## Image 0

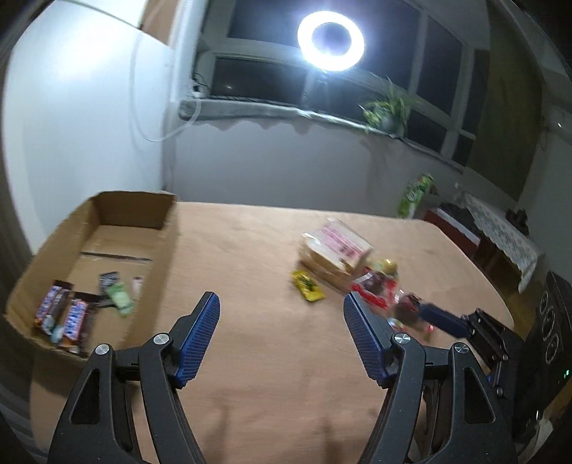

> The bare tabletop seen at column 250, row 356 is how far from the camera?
Approximately 18.9 centimeters
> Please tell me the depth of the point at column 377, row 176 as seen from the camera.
Approximately 92.5 centimeters
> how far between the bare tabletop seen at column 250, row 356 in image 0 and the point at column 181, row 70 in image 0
Approximately 93.8 centimeters
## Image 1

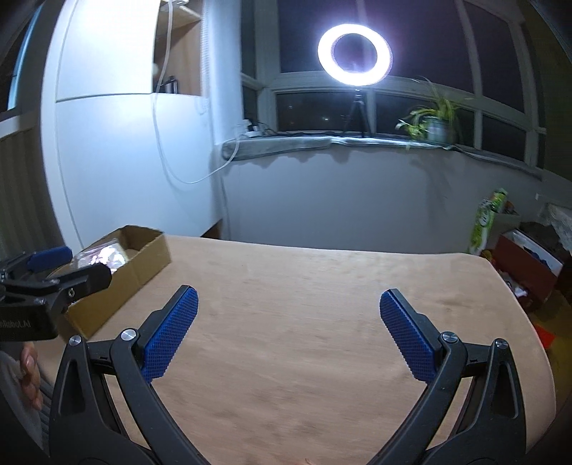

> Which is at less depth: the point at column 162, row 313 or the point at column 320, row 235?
The point at column 162, row 313
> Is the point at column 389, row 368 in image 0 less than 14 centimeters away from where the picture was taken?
Yes
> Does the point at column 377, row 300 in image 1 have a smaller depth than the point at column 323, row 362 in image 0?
No
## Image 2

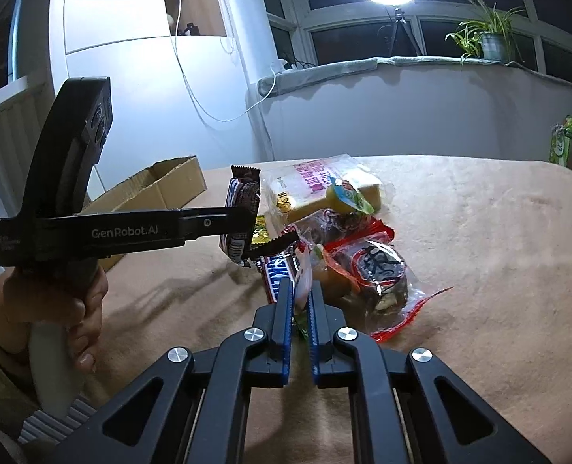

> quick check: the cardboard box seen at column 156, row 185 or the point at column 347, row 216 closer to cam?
The point at column 347, row 216
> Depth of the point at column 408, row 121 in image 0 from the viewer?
Approximately 149.5 centimeters
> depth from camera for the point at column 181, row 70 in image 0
Approximately 59.9 centimeters
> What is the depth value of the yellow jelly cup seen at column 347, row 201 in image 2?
Approximately 16.8 centimeters
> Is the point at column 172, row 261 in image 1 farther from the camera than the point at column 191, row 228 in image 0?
Yes
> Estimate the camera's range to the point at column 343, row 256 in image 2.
Approximately 14.8 centimeters
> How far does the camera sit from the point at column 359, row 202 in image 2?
Approximately 17.6 centimeters
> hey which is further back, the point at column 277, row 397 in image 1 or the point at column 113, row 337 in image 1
The point at column 113, row 337 in image 1
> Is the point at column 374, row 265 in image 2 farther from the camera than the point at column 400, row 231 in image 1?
No
